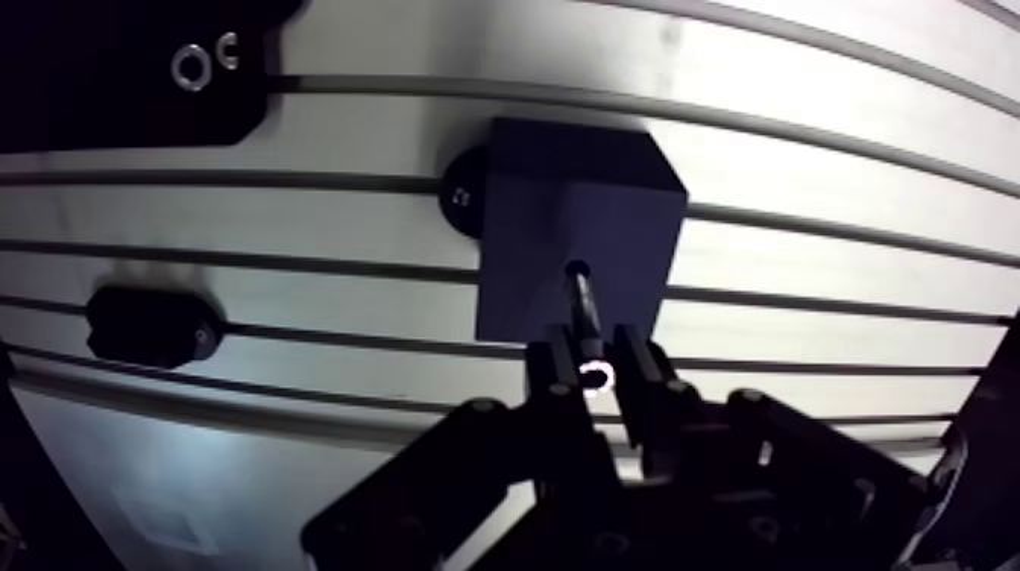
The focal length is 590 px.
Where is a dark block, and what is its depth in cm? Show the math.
Position in the image: (586, 193)
Opposite edges: (484, 228), (674, 244)
Span in pixels = √((674 − 484)² + (244 − 228)²) = 191 px
Physical span ≈ 7.2 cm
Distance = focal length × physical span / span in pixels = 590 × 7.2 / 191 = 22.2 cm
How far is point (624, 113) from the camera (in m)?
0.256
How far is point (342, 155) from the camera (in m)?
0.272
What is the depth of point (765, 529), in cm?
7.9
